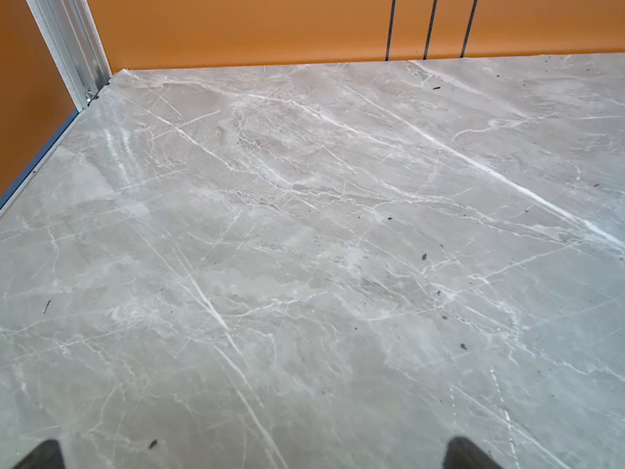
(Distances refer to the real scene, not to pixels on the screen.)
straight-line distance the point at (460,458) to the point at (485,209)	0.188 metres
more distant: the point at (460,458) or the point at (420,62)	the point at (420,62)
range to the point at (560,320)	0.206 metres
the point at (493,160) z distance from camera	0.290 metres
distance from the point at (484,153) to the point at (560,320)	0.128 metres
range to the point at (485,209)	0.257 metres
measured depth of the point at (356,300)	0.213 metres
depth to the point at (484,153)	0.295 metres
